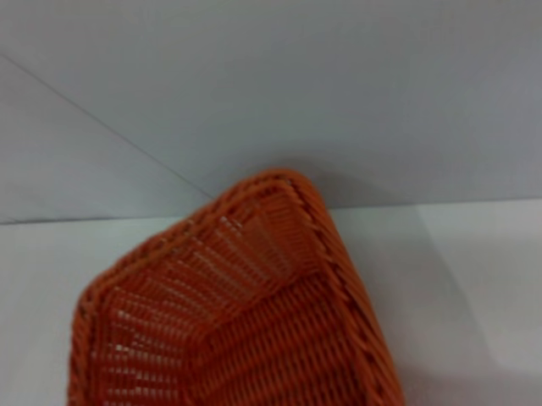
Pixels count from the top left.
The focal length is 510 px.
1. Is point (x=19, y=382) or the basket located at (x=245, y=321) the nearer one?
The basket located at (x=245, y=321) is closer.
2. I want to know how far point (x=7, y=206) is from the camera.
Point (x=7, y=206) sits about 58.3cm away.
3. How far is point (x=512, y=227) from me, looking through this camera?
32.1cm, roughly.
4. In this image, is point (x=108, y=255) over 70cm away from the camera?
No
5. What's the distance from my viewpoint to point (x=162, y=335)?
Looks like 38.8cm.
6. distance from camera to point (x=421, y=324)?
I'd say 32.5cm.
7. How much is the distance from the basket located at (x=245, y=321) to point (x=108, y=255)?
Around 20.8cm, point to point.
